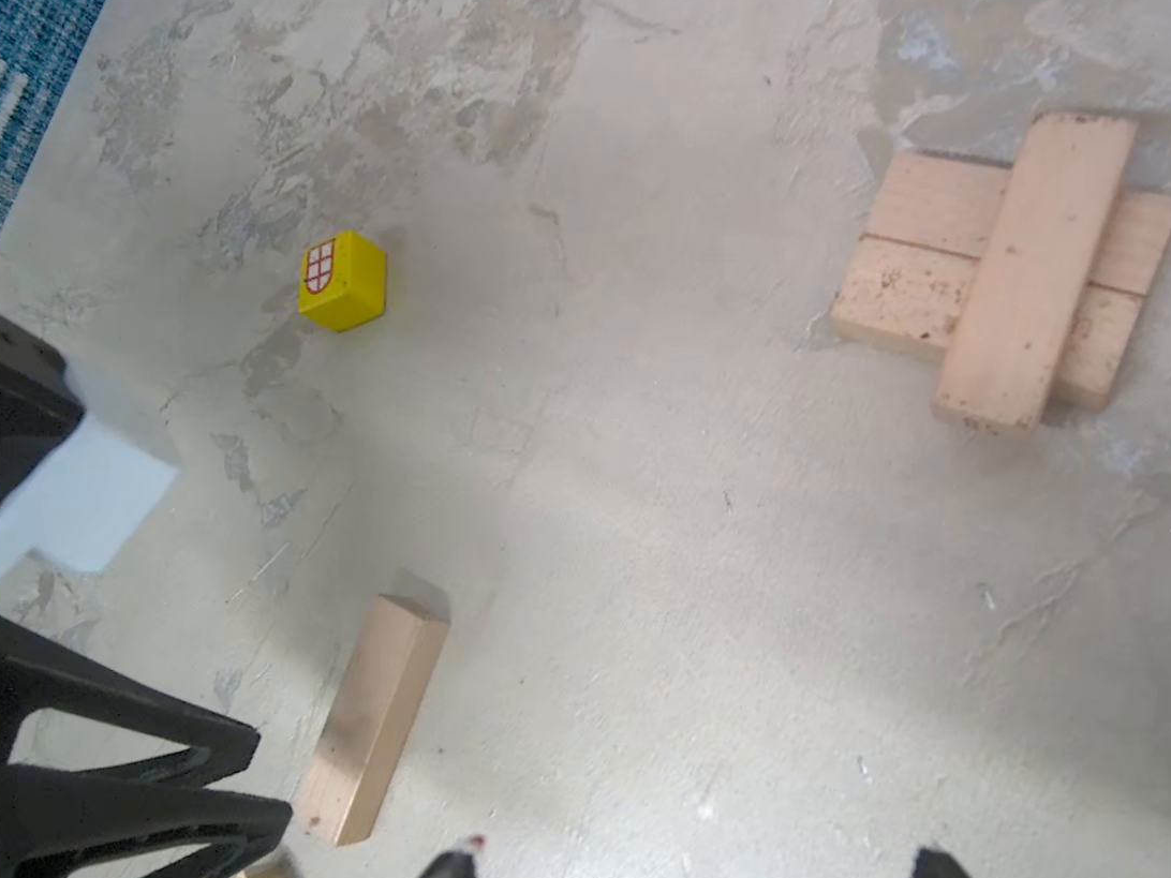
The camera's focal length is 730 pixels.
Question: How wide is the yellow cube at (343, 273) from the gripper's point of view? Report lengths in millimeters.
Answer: 34mm

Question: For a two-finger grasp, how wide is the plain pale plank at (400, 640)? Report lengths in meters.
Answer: 0.028m

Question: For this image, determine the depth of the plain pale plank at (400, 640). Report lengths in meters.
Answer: 0.248m

